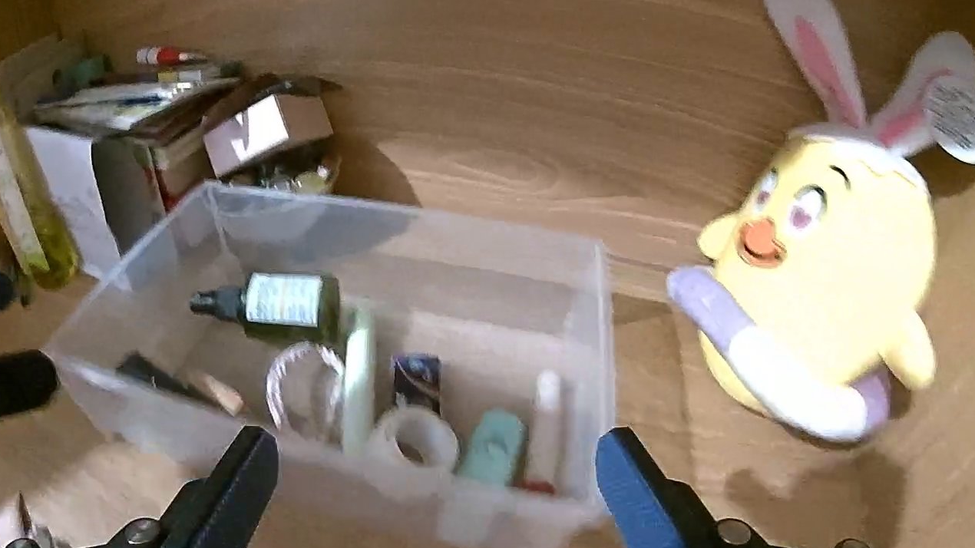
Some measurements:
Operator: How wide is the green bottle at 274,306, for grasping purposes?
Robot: Looks like 3.9 centimetres.
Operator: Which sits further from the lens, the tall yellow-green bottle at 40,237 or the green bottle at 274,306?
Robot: The farther one is the tall yellow-green bottle.
